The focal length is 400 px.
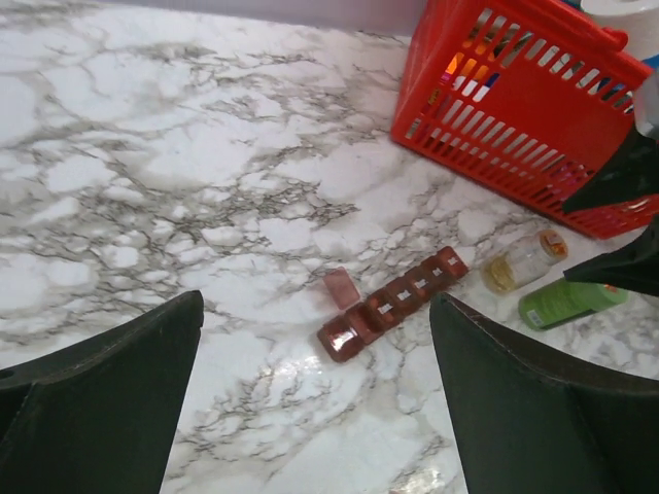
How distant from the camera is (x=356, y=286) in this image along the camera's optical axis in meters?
0.434

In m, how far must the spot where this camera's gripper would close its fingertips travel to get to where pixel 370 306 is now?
0.259

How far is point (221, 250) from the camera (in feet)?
1.304

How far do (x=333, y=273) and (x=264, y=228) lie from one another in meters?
0.090

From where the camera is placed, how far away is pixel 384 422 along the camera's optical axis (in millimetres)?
377

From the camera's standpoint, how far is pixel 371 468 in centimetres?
35.4

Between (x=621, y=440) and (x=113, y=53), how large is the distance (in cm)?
56.0

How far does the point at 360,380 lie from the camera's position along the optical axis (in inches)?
15.25

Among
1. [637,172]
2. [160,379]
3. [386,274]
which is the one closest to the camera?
[160,379]

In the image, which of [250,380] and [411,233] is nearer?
[250,380]

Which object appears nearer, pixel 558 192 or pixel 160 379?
pixel 160 379

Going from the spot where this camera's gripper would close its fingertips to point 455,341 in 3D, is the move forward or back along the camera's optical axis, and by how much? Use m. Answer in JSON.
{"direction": "back", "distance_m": 0.030}

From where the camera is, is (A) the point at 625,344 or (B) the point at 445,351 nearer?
(B) the point at 445,351

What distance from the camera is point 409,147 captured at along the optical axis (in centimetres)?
55.0

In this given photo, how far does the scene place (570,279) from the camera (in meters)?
0.369

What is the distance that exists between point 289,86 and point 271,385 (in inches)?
15.12

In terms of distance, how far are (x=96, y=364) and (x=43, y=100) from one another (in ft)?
1.431

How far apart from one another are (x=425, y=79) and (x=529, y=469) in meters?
0.453

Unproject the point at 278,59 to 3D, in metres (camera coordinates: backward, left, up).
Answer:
(-0.554, 0.074, 0.266)

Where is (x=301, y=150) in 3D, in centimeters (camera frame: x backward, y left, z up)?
(-49.3, 3.8, 12.4)

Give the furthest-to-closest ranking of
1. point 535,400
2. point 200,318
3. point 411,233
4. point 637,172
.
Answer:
point 411,233 → point 637,172 → point 200,318 → point 535,400

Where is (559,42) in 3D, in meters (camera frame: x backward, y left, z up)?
(-0.374, -0.213, 0.196)

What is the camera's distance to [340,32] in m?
0.634

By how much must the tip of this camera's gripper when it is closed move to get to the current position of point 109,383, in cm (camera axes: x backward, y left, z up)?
(6.0, 4.3, -1.1)

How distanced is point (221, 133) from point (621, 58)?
40.7 centimetres

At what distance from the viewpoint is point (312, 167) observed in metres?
0.487

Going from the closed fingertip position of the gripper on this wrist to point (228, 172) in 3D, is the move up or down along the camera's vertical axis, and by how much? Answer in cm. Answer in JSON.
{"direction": "up", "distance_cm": 10.6}
